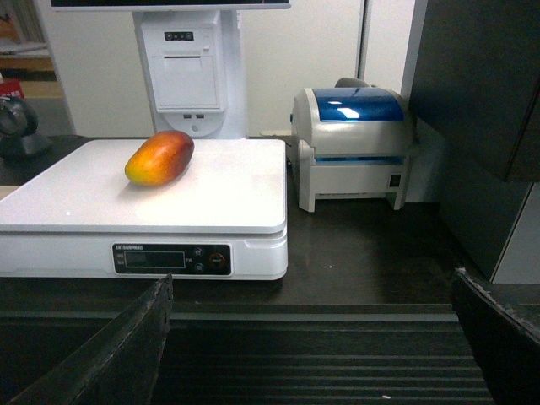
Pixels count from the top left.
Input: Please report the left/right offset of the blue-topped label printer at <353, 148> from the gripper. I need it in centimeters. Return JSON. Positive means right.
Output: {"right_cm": 9.3}
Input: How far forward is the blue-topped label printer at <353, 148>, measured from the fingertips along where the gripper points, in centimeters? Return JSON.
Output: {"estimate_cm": 40.2}
